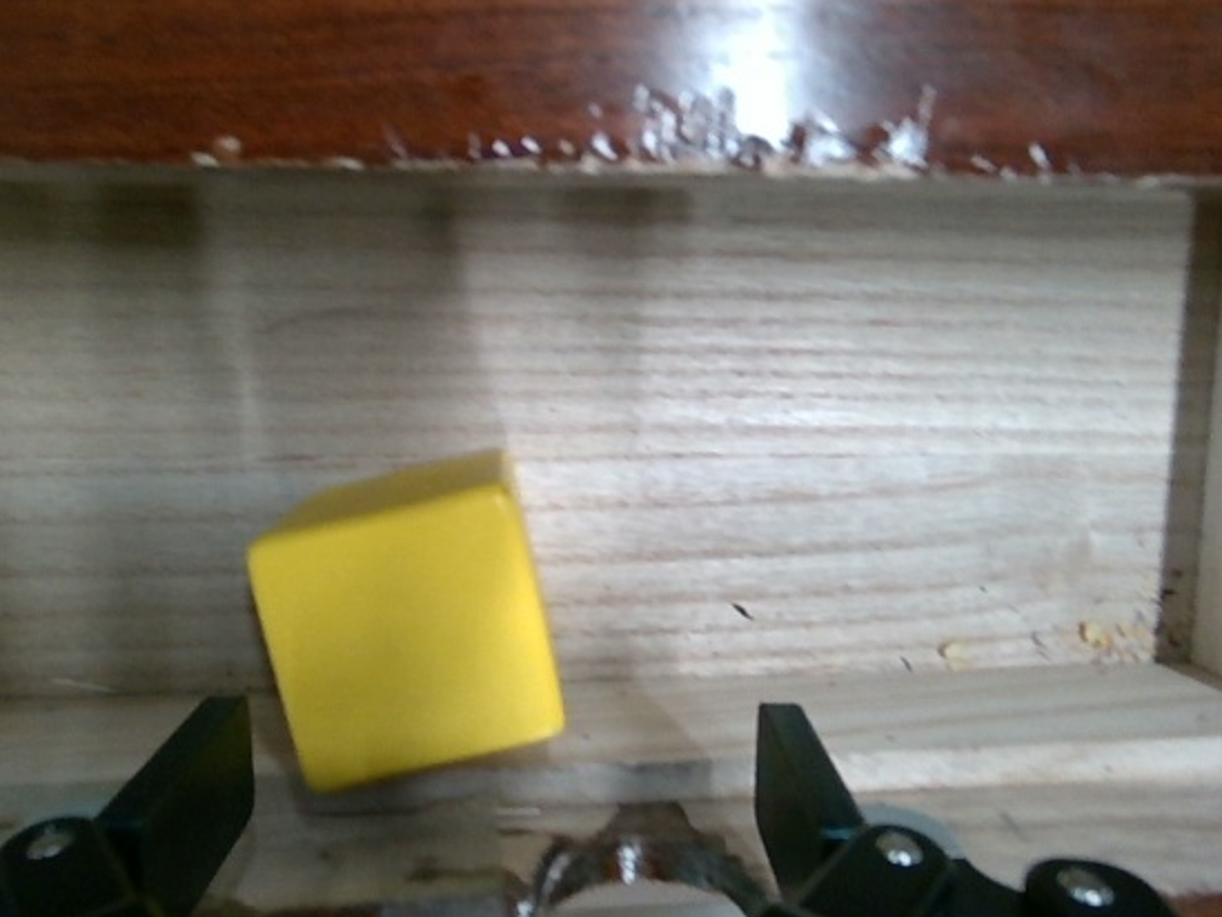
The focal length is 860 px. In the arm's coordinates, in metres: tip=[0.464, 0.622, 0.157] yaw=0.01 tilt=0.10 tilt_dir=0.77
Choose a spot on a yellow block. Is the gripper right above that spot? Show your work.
Yellow block: pixel (392, 586)
Where the gripper would land: (511, 724)
Offset right in the picture ≈ -0.021 m
Offset up in the picture ≈ 0.028 m
Picture right, in the arm's axes = (cos(yaw), sin(yaw)) = (cos(0.01), sin(0.01)) = (1.000, 0.010)
Picture up, in the arm's axes = (-sin(yaw), cos(yaw)) = (-0.010, 1.000)
Move = offset right * picture right + offset up * picture up = -0.021 * (1.000, 0.010) + 0.028 * (-0.010, 1.000) = (-0.021, 0.028) m
Goal = tip + move = (0.464, 0.622) + (-0.021, 0.028) = (0.443, 0.650) m
Length of the move = sqrt((-0.021)^2 + 0.028^2) = 0.035 m
Lined up (within 0.02 m)? 0.035 >= 0.02, so no
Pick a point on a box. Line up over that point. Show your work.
Box: pixel (902, 457)
Where the gripper would land: (511, 724)
Offset right in the picture ≈ 0.097 m
Offset up in the picture ≈ 0.044 m
Picture right, in the arm's axes = (cos(yaw), sin(yaw)) = (cos(0.01), sin(0.01)) = (1.000, 0.010)
Picture up, in the arm's axes = (-sin(yaw), cos(yaw)) = (-0.010, 1.000)
Move = offset right * picture right + offset up * picture up = 0.097 * (1.000, 0.010) + 0.044 * (-0.010, 1.000) = (0.097, 0.045) m
Goal = tip + move = (0.464, 0.622) + (0.097, 0.045) = (0.561, 0.667) m
Length of the move = sqrt(0.097^2 + 0.045^2) = 0.107 m
Already lined up (within 0.02 m)? 0.107 >= 0.02, so no
